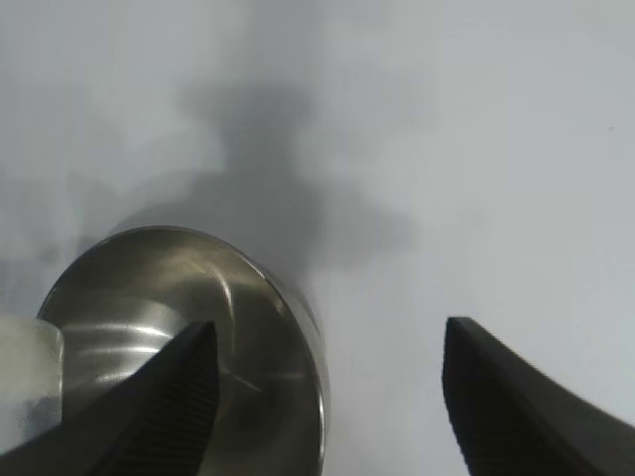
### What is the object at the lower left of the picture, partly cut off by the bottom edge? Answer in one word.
Bowl

### From the camera, how far is point x=563, y=173? Report lengths in centimeters.
Around 32 centimeters.

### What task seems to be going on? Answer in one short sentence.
The gripper seems to be picking up or placing something at the lower left, though the exact task isn't clear.

### Under 20 centimeters from the camera, point x=470, y=362?
Yes.

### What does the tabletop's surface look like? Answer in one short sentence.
It is plain and pale, with soft, blurry shadows across it.

